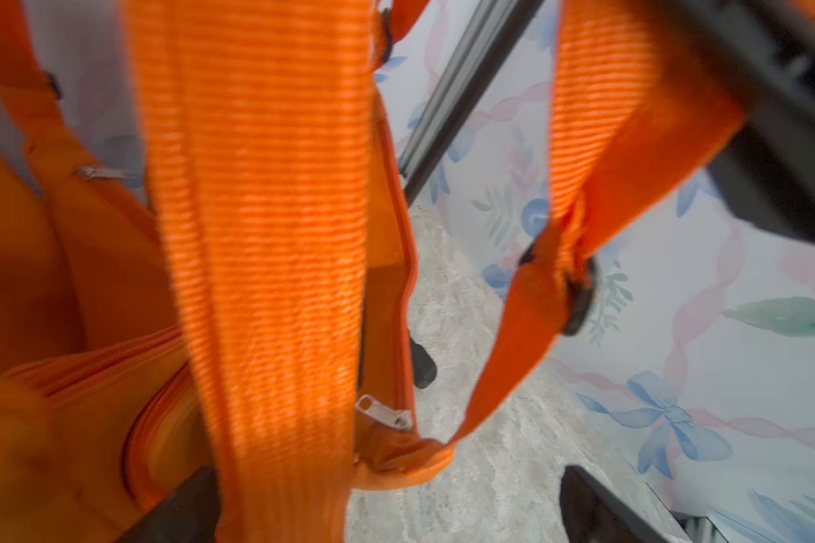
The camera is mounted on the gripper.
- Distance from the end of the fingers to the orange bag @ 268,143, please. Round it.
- Approximately 0.08 m.
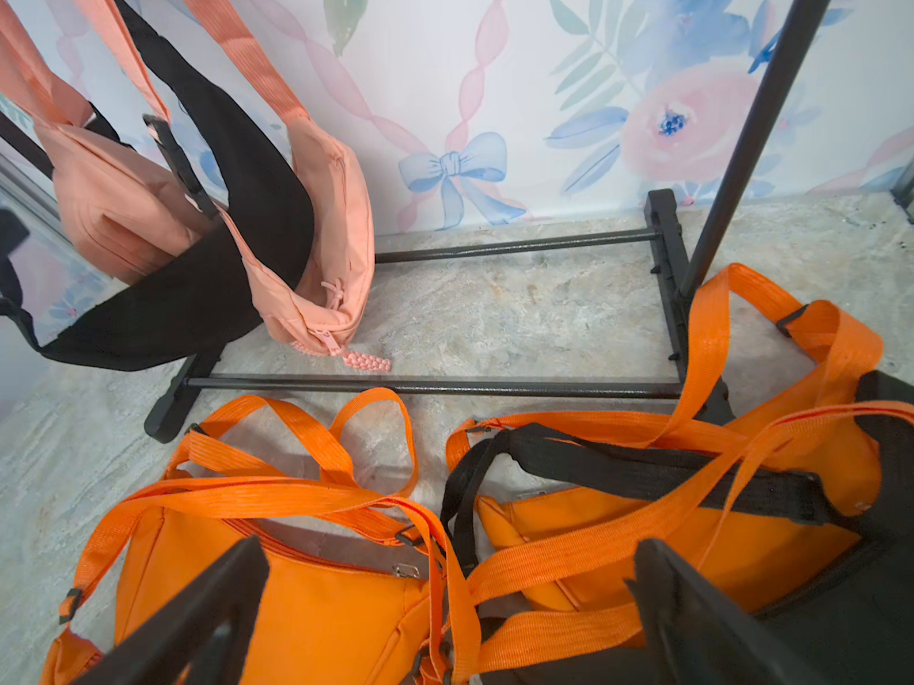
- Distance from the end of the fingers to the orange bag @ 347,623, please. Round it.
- Approximately 0.25 m.
